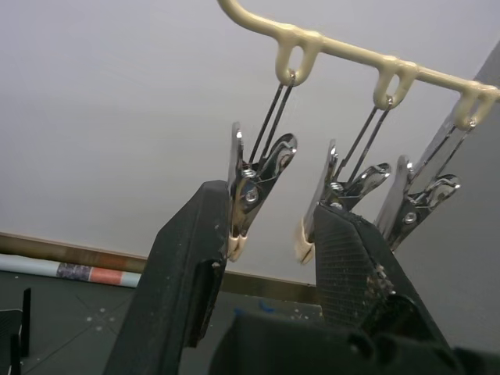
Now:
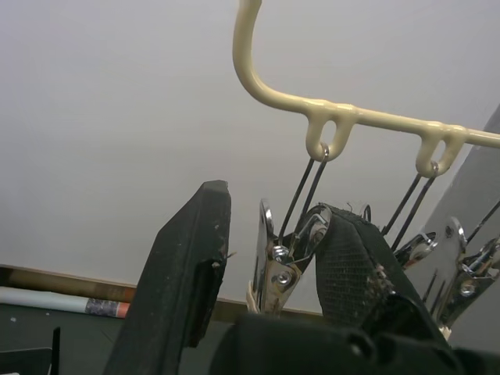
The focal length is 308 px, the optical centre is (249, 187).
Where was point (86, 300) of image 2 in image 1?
[57, 264]
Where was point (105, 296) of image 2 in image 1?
[77, 260]
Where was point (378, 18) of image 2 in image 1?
out of view
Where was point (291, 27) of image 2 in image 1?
out of view
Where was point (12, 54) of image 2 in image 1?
out of view
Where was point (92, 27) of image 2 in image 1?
out of view
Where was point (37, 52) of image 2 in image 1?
out of view
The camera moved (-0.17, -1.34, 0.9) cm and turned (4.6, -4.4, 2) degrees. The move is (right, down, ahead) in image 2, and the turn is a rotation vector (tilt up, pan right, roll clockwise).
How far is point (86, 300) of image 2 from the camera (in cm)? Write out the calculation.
In image 1: (57, 264)
Lens distortion: small
Without the rotation = (57, 264) rotated by (-4.6, 4.4, -2) degrees = (87, 293)
Disparity in y = 293 − 300 = -7 px, too small to triangulate
Estimated depth ≈ 76.1 cm
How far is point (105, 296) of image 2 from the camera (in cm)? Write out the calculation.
In image 1: (77, 260)
Lens distortion: small
Without the rotation = (77, 260) rotated by (-4.6, 4.4, -2) degrees = (106, 289)
Disparity in y = 289 − 296 = -7 px, too small to triangulate
Estimated depth ≈ 79.6 cm
